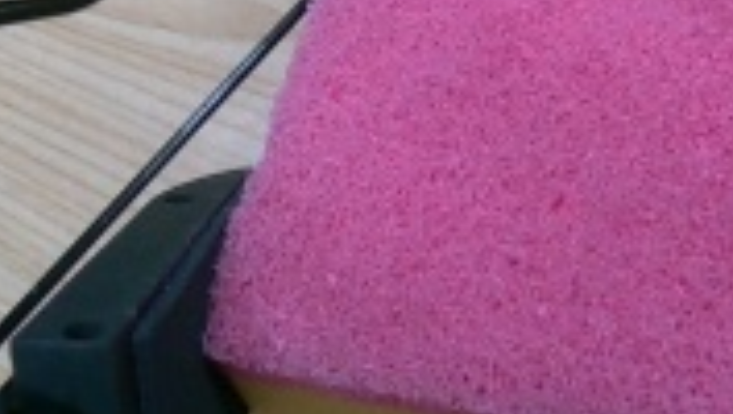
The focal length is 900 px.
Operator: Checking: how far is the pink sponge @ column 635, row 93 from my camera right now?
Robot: 8.4 centimetres.
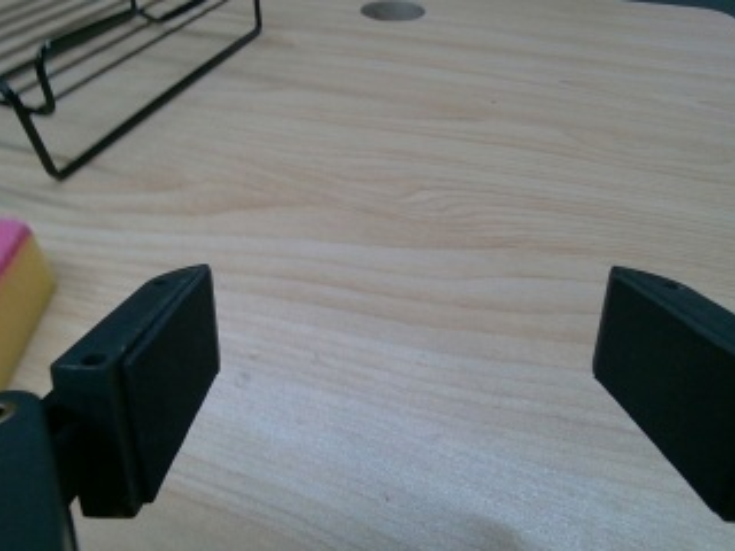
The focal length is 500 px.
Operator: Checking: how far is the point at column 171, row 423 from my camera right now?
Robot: 7.7 centimetres.
